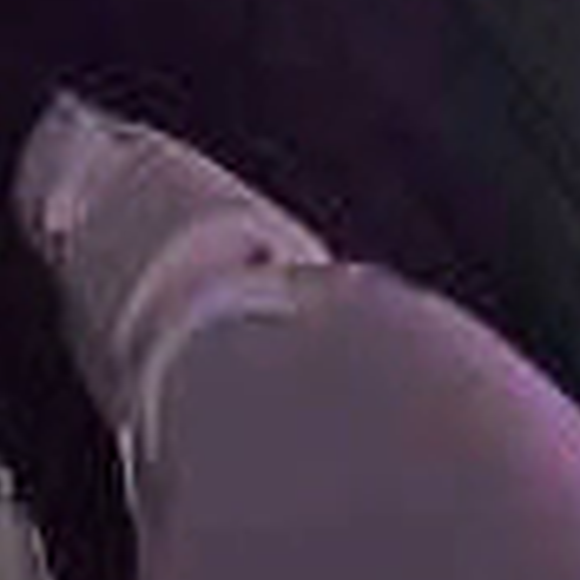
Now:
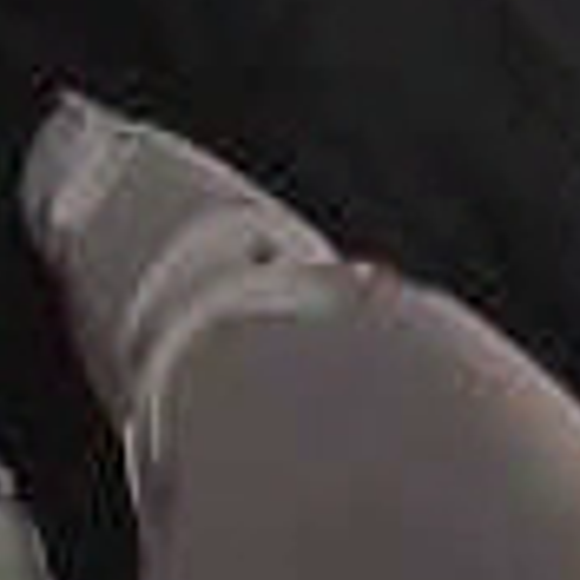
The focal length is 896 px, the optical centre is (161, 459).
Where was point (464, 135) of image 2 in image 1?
[424, 135]
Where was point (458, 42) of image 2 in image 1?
[417, 43]
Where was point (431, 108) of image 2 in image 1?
[391, 109]
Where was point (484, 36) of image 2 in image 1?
[444, 35]
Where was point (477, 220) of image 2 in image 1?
[439, 220]
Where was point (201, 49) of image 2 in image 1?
[158, 55]
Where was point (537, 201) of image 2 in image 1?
[498, 199]
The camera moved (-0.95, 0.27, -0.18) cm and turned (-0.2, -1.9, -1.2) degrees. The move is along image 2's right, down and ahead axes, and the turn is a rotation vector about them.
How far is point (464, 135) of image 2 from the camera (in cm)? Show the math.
Same point in image 1: (424, 135)
Lens distortion: too large to triangulate
Depth by eye ~ 137.2 cm
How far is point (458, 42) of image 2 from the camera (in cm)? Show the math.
Same point in image 1: (417, 43)
Lens distortion: too large to triangulate
Depth by eye ~ 145.9 cm
